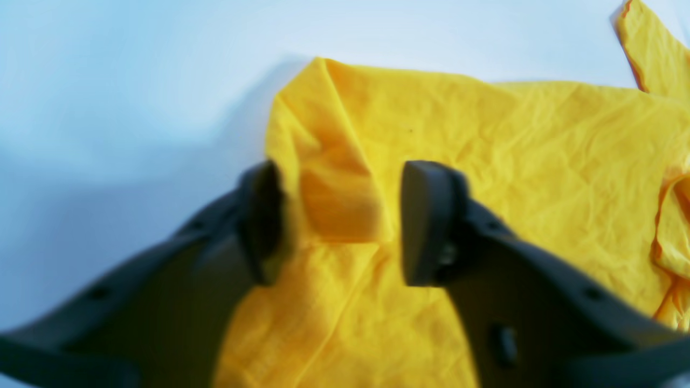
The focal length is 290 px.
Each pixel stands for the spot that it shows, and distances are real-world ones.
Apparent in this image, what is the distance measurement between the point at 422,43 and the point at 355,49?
44mm

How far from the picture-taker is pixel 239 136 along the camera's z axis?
0.131m

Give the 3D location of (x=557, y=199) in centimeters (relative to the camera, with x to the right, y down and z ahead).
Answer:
(13.6, 0.2, 19.3)

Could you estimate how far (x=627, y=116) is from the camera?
219mm

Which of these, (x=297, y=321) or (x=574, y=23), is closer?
(x=297, y=321)

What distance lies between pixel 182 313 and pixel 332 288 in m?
0.064

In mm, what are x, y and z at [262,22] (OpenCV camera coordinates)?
(-42, -83, 139)

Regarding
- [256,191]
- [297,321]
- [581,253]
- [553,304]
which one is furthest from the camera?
[581,253]

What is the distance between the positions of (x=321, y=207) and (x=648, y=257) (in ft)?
0.868

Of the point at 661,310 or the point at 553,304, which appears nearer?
the point at 553,304

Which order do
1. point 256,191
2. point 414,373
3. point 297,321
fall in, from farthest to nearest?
point 414,373, point 297,321, point 256,191

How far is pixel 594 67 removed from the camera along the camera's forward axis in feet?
0.756

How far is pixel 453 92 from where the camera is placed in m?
0.169

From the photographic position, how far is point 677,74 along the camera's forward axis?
0.286 m

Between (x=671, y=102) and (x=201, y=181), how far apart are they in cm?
36.3

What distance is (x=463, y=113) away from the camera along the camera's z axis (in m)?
0.172

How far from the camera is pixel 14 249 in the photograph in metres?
0.101

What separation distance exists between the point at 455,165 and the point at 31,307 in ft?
0.642

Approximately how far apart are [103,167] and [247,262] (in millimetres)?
76

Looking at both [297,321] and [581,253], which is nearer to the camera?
[297,321]

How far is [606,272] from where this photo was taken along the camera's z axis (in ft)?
0.668

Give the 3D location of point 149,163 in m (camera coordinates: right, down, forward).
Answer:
(-0.082, -0.014, 0.118)

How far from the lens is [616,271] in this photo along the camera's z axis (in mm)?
208
